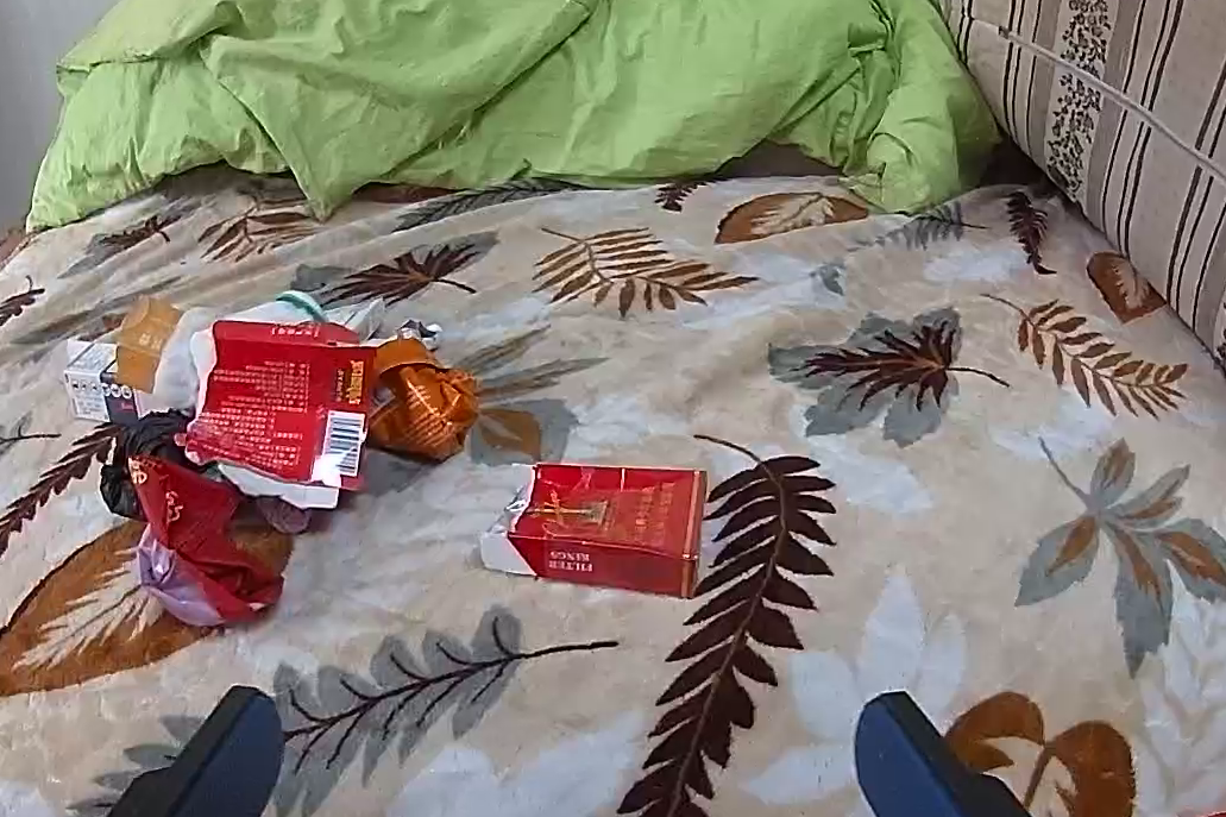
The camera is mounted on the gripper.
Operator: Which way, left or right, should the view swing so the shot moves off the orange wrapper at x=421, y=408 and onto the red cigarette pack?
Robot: right
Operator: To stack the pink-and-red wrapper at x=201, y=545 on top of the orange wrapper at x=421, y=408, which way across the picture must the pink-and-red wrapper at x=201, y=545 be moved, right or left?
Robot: right
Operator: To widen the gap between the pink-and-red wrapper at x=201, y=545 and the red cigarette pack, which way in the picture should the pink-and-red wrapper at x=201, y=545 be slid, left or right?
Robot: left
